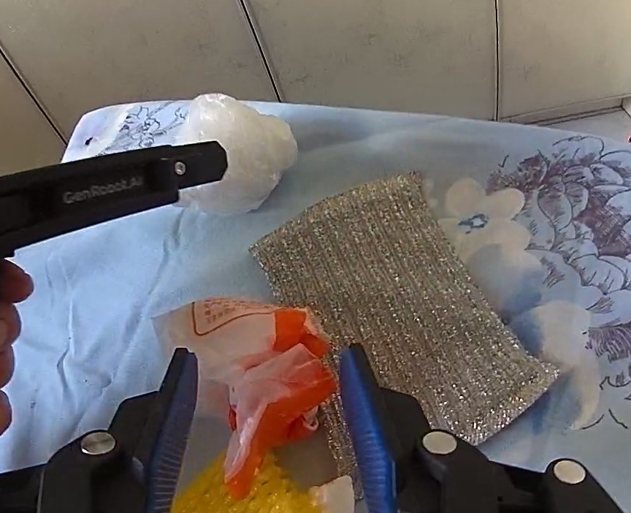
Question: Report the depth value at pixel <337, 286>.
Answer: Its depth is about 19.3 centimetres.

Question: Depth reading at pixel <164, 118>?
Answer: The depth is 29.1 centimetres.

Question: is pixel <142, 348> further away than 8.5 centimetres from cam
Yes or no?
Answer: Yes.

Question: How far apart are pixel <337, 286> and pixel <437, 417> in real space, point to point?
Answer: Just about 7.1 centimetres.

